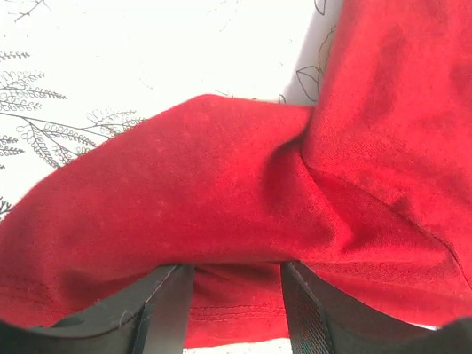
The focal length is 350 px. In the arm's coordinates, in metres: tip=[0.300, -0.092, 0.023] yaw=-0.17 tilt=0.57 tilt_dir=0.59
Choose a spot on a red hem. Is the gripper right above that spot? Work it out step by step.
Red hem: pixel (226, 310)
Where the gripper would land: (233, 258)
Gap right in the image ≈ -0.003 m
Gap up in the image ≈ -0.029 m
Image right, in the arm's axes = (cos(yaw), sin(yaw)) = (cos(-0.17), sin(-0.17)) = (0.986, -0.169)
Image up, in the arm's axes = (-sin(yaw), cos(yaw)) = (0.169, 0.986)
Move = gap right * image right + gap up * image up = -0.003 * (0.986, -0.169) + (-0.029) * (0.169, 0.986) = (-0.008, -0.028) m
Target = tip + move = (0.300, -0.092) + (-0.008, -0.028) = (0.292, -0.120) m
Length of the move = sqrt((-0.008)^2 + (-0.028)^2) = 0.029 m
Lined up (within 0.02 m)? 0.029 >= 0.02, so no
